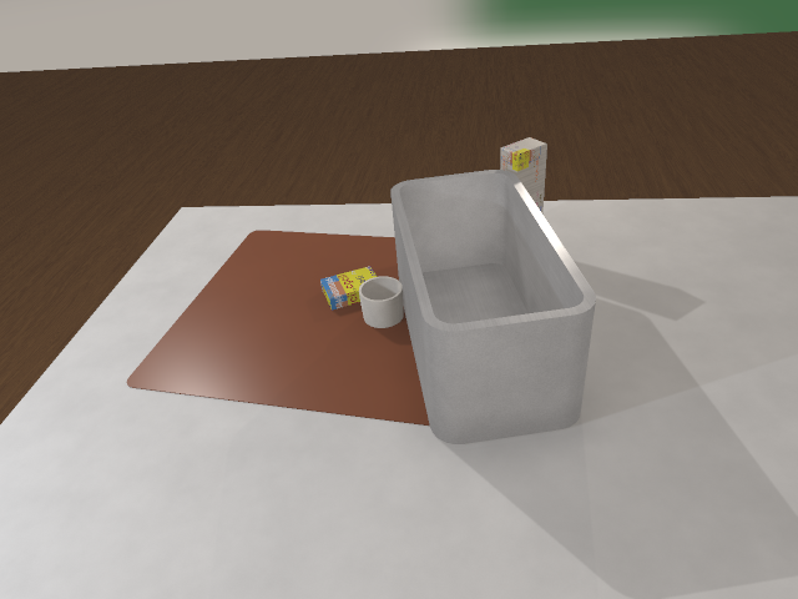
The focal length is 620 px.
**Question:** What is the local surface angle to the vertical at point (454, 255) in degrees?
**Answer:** 0

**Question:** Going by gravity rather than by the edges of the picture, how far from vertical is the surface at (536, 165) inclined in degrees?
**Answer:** 0

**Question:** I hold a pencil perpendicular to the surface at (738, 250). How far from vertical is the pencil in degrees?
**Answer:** 0

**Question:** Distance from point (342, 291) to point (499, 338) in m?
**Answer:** 0.274

